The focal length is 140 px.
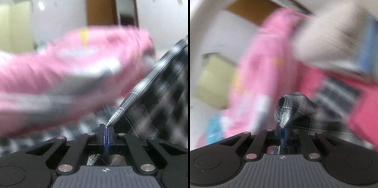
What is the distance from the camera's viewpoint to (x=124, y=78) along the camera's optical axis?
0.651 meters

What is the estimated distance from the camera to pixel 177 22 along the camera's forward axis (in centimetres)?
129.7

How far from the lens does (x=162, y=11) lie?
1.451 meters

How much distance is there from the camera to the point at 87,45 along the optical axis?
0.638m

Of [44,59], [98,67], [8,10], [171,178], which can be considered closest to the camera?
[171,178]

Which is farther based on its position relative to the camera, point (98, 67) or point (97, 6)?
point (97, 6)

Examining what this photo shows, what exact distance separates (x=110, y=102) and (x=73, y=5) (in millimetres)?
2473

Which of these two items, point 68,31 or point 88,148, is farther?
point 68,31

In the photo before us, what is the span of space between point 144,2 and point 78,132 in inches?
83.43

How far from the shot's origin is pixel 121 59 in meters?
0.613

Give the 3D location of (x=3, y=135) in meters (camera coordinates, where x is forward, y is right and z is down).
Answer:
(0.375, -0.299, 0.134)

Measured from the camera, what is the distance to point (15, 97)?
372 mm

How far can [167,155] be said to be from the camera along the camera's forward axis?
0.217 feet

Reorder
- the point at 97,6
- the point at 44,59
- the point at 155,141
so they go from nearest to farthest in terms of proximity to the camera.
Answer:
the point at 155,141
the point at 44,59
the point at 97,6

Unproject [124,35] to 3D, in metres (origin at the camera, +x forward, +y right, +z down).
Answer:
(0.788, 0.182, -0.363)

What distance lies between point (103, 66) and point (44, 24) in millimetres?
2193

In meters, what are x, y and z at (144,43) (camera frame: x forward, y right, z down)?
(0.874, 0.340, -0.350)

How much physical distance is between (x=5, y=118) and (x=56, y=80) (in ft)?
0.656

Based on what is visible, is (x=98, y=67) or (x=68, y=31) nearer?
(x=98, y=67)

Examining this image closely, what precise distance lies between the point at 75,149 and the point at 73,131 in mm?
367

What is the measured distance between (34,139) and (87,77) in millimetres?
265

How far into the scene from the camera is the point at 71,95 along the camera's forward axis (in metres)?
0.454

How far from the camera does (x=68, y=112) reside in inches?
18.22
